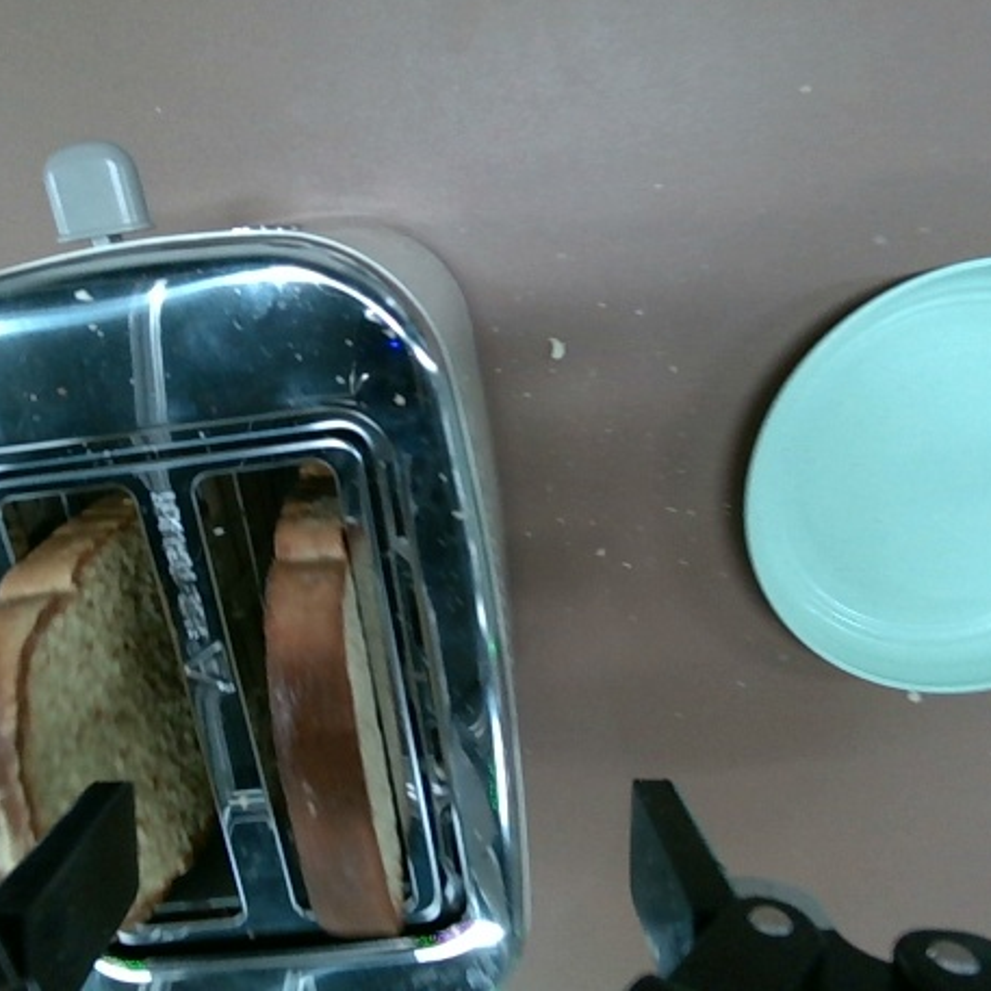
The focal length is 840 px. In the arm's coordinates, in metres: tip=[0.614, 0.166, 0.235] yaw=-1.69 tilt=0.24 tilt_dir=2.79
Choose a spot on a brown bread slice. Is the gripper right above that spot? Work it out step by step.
Brown bread slice: at (68, 697)
Going straight down, the gripper lands at: (410, 649)
Gap right in the picture ≈ -0.083 m
Gap up in the picture ≈ -0.004 m
Picture right, in the arm's axes = (cos(yaw), sin(yaw)) = (cos(-1.69), sin(-1.69)) = (-0.119, -0.993)
Picture up, in the arm's axes = (-sin(yaw), cos(yaw)) = (0.993, -0.119)
Move = gap right × picture right + gap up × picture up = -0.083 × (-0.119, -0.993) + (-0.004) × (0.993, -0.119) = (0.006, 0.083) m
Target = tip + move = (0.614, 0.166) + (0.006, 0.083) = (0.620, 0.249) m
Distance to move = √(0.006² + 0.083²) = 0.083 m
Lined up (within 0.02 m)? 0.083 ≥ 0.02, so no
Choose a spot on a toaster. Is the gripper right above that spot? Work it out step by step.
Toaster: at (174, 374)
Going straight down, the gripper lands at: (410, 649)
Gap right in the picture ≈ -0.054 m
Gap up in the picture ≈ 0.072 m
Picture right, in the arm's axes = (cos(yaw), sin(yaw)) = (cos(-1.69), sin(-1.69)) = (-0.119, -0.993)
Picture up, in the arm's axes = (-sin(yaw), cos(yaw)) = (0.993, -0.119)
Move = gap right × picture right + gap up × picture up = -0.054 × (-0.119, -0.993) + 0.072 × (0.993, -0.119) = (0.078, 0.045) m
Target = tip + move = (0.614, 0.166) + (0.078, 0.045) = (0.692, 0.211) m
Distance to move = √(0.078² + 0.045²) = 0.090 m
Lined up (within 0.02 m)? 0.090 ≥ 0.02, so no
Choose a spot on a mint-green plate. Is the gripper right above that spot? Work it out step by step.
Mint-green plate: at (935, 491)
Going straight down, the gripper lands at: (410, 649)
Gap right in the picture ≈ 0.224 m
Gap up in the picture ≈ -0.019 m (measured parallel to the ground, though from here the point appears above the landing spot)
Picture right, in the arm's axes = (cos(yaw), sin(yaw)) = (cos(-1.69), sin(-1.69)) = (-0.119, -0.993)
Picture up, in the arm's axes = (-sin(yaw), cos(yaw)) = (0.993, -0.119)
Move = gap right × picture right + gap up × picture up = 0.224 × (-0.119, -0.993) + (-0.019) × (0.993, -0.119) = (-0.046, -0.220) m
Target = tip + move = (0.614, 0.166) + (-0.046, -0.220) = (0.568, -0.054) m
Distance to move = √((-0.046)² + (-0.220)²) = 0.225 m
Lined up (within 0.02 m)? 0.225 ≥ 0.02, so no
